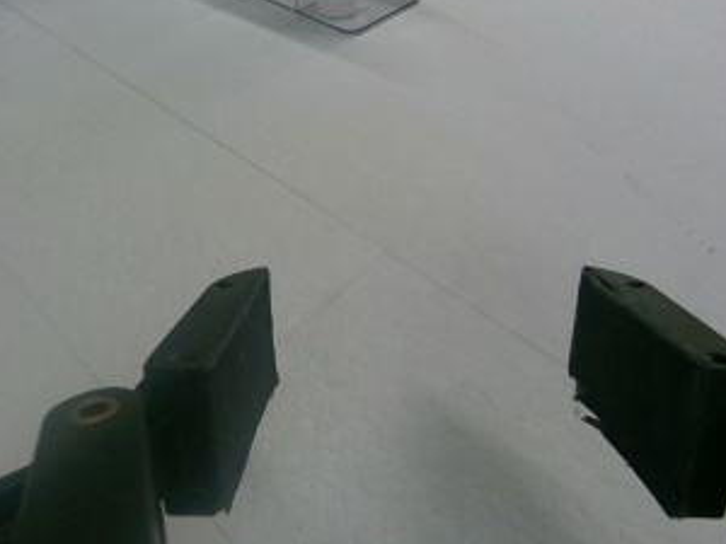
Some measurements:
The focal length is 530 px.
(1) Let me know whether the point at [383, 107] is farther from the camera than 60 centimeters.
Solution: Nope
(2) If I drew a straight line from the point at [194, 342] to the point at [398, 267], how long would it be? (Unit: cm)
Solution: Around 11.0 centimeters
(3) Is the point at [194, 342] farther from the camera than the point at [412, 325]?
Solution: Nope
(4) Estimate depth: the point at [204, 528]. (Unit: cm)
Solution: Around 12.9 centimeters
(5) Depth reading at the point at [71, 293]? (Unit: cm)
Solution: Around 17.8 centimeters
(6) From where this photo was taken, how far away is the point at [398, 267]? (Unit: cm)
Solution: Around 17.8 centimeters
